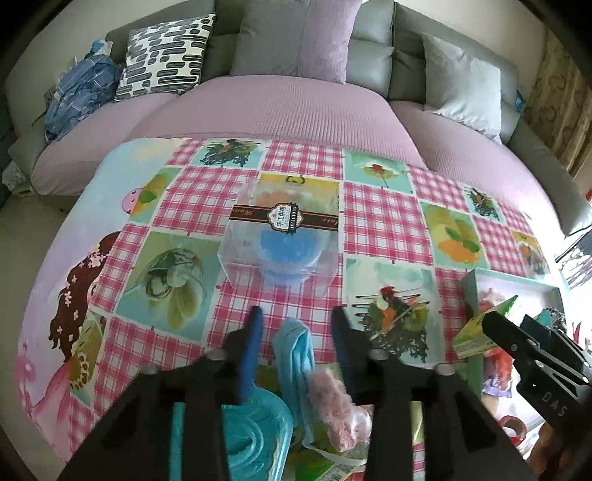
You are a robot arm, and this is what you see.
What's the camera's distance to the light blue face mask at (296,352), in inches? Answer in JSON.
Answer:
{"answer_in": 5.1}
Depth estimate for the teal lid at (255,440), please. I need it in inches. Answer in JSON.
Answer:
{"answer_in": 3.4}
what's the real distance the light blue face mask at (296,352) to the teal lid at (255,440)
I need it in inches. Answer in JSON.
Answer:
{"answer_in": 2.4}
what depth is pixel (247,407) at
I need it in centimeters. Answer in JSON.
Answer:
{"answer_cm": 9.6}
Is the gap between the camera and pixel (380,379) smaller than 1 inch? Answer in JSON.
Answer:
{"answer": false}
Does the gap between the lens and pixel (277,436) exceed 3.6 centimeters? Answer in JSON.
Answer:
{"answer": true}
